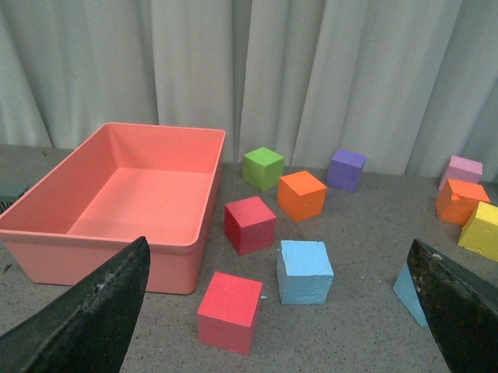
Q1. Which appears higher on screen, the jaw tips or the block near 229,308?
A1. the jaw tips

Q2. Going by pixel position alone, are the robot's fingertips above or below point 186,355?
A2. above

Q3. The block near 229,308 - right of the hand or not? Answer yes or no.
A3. no

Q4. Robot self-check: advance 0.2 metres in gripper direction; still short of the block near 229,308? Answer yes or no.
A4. no

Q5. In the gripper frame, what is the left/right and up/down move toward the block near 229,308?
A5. 0.031 metres left, 0.211 metres down

